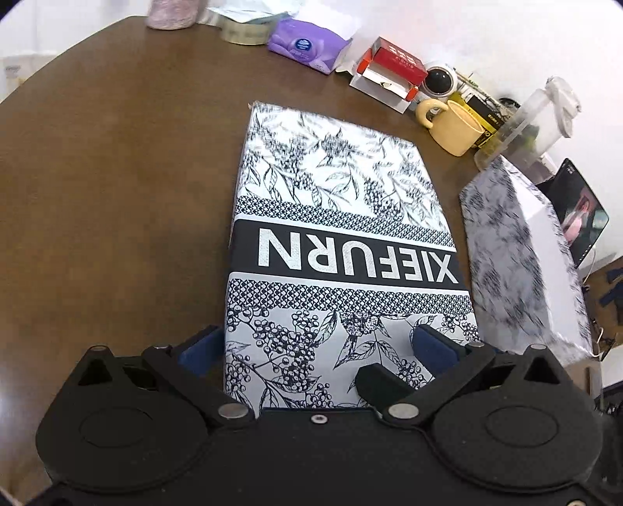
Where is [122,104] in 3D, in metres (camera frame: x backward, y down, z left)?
(-0.280, -0.207, 0.257)

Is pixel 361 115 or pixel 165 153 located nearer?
pixel 165 153

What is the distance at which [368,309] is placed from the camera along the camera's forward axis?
0.517 feet

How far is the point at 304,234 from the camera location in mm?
166

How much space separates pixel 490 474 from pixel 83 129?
1.397ft

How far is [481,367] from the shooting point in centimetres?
7.5

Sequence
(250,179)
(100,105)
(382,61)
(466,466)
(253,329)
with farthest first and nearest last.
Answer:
(382,61) > (100,105) > (250,179) > (253,329) > (466,466)

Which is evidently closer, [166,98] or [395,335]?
[395,335]

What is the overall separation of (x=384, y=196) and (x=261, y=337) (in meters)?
0.136

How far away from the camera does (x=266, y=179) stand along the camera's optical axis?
174mm

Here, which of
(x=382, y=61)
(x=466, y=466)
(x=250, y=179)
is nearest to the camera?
(x=466, y=466)

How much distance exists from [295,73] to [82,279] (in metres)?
0.483

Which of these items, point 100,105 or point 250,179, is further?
point 100,105

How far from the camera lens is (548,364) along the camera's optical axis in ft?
0.223

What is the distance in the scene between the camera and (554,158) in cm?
55.4

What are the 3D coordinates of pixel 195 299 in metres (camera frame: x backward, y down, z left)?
(-0.221, 0.033, 0.098)

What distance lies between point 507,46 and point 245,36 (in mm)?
535

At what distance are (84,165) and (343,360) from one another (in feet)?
1.028

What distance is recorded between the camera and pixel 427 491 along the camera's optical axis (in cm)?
3.6

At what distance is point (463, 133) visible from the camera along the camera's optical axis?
446 millimetres

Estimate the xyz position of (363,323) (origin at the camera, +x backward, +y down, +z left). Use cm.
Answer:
(-15.2, 3.4, -2.6)

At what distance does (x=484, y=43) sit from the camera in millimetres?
386

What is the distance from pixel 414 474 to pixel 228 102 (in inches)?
16.89
